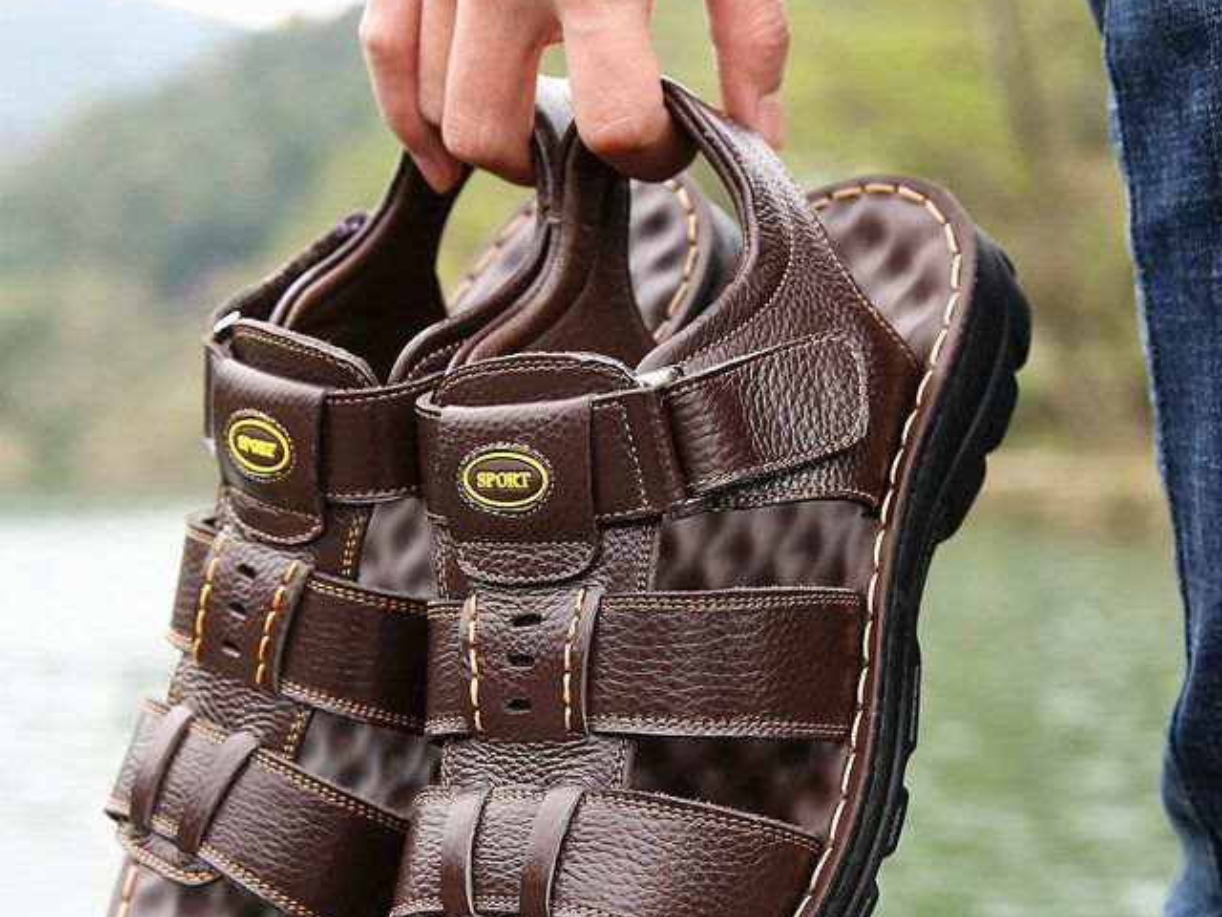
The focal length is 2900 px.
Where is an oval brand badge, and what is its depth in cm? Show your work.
Location: (506, 478)
Opposite edges: (463, 478), (550, 480)
Span in the image = sqrt((550 - 463)^2 + (480 - 478)^2) = 87 px
Real span ≈ 2.1 cm
Distance from the camera = focal length * real span / span in the image = 2900 * 2.1 / 87 = 70.0 cm
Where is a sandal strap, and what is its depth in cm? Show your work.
Location: (644, 661)
Opposite edges: (430, 665), (854, 661)
Span in the image = sqrt((854 - 430)^2 + (665 - 661)^2) = 424 px
Real span ≈ 10.0 cm
Distance from the camera = focal length * real span / span in the image = 2900 * 10.0 / 424 = 68.4 cm
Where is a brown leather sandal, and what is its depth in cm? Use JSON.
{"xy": [678, 675], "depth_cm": 68.9}
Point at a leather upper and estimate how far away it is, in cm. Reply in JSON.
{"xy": [604, 621], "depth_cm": 68.4}
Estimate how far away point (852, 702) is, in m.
0.715
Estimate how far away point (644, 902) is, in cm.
67.2
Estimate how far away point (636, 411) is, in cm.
68.9
